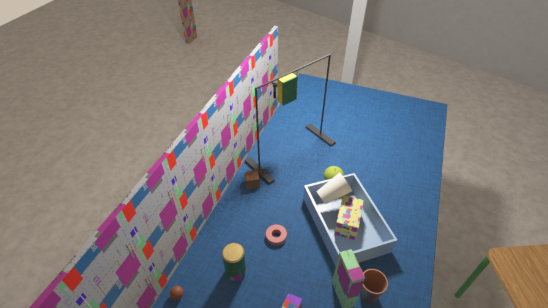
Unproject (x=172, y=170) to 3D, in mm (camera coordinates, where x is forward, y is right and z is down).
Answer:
(1220, -346, 55)

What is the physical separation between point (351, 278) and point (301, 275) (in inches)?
9.48

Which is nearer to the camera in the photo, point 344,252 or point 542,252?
point 344,252

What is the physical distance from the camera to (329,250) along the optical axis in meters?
1.17

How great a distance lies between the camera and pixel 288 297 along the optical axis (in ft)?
3.40

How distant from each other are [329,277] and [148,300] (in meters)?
0.67

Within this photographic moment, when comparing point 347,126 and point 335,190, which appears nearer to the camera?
point 335,190

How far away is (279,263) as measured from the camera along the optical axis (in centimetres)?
115.7

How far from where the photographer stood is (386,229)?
46.20 inches

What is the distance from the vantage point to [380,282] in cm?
104.6

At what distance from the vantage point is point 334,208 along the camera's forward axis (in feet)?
4.29

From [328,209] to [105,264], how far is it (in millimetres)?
744

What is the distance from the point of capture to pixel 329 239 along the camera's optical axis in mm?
1143

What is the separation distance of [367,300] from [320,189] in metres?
0.38

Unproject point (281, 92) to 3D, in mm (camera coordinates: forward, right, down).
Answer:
(1271, 27, -219)

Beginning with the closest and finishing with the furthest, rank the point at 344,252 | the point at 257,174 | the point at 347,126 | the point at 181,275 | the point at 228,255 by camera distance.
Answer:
the point at 344,252 → the point at 228,255 → the point at 181,275 → the point at 257,174 → the point at 347,126

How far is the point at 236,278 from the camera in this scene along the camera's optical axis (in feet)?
3.62
